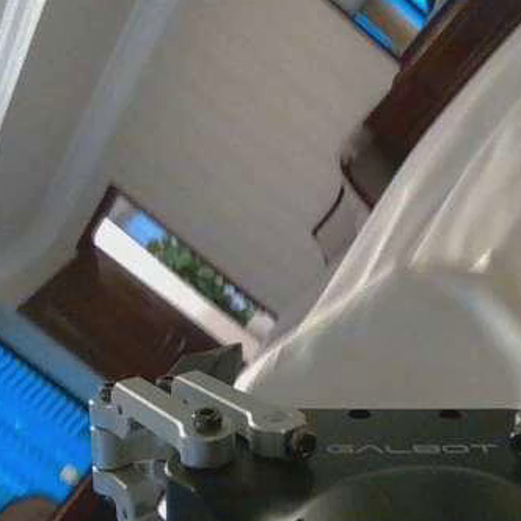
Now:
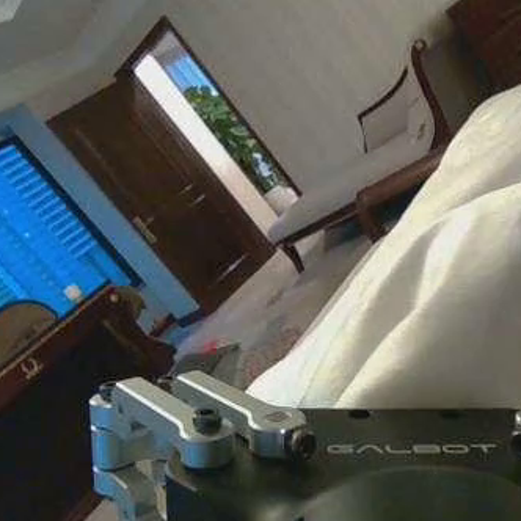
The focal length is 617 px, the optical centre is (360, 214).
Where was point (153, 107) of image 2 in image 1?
[117, 271]
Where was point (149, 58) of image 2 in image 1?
[106, 224]
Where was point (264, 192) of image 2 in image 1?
[243, 324]
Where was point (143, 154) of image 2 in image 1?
[117, 317]
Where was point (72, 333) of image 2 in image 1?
[76, 516]
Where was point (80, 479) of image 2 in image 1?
out of view
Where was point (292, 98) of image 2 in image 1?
[247, 230]
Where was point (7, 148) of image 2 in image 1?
out of view
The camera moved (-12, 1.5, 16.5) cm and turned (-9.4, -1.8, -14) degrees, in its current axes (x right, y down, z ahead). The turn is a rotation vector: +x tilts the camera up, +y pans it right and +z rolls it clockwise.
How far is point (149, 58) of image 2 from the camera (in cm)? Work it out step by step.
Same point in image 1: (106, 224)
Lens distortion: small
Corrected for the turn = (106, 224) rotated by (9.4, 1.8, 14) degrees = (141, 63)
Shift in x = 141 − 149 = -8 px, too small to triangulate
Depth ≈ 494.5 cm
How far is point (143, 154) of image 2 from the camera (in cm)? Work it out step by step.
Same point in image 1: (117, 317)
Lens distortion: small
Corrected for the turn = (117, 317) rotated by (9.4, 1.8, 14) degrees = (135, 157)
Shift in x = 135 − 143 = -8 px, too small to triangulate
Depth ≈ 501.7 cm
